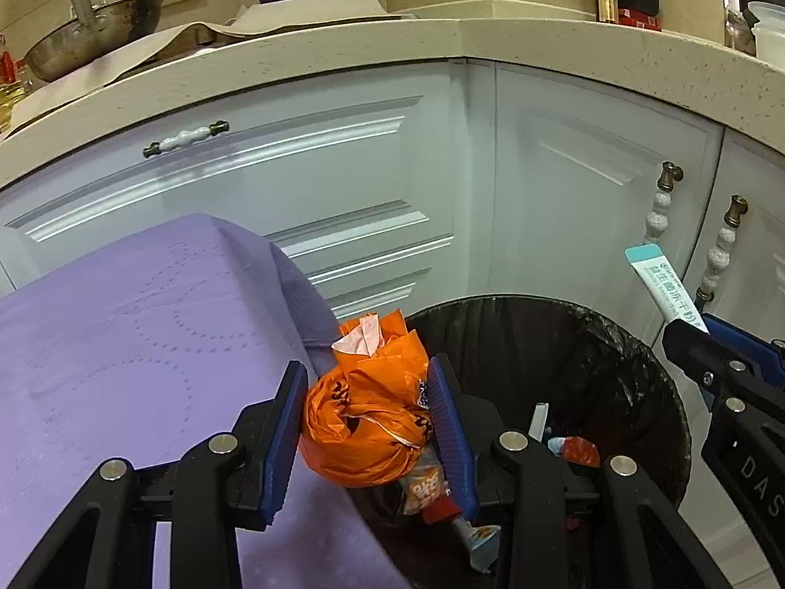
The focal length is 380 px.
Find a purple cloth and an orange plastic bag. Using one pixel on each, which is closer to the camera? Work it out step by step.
Purple cloth: at (139, 351), depth: about 21.9 cm
Orange plastic bag: at (366, 426), depth: about 10.1 cm
Depths: 10.1 < 21.9
Closer: orange plastic bag
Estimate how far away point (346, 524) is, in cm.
13.1
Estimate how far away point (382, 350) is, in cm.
11.9
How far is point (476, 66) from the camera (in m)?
0.487
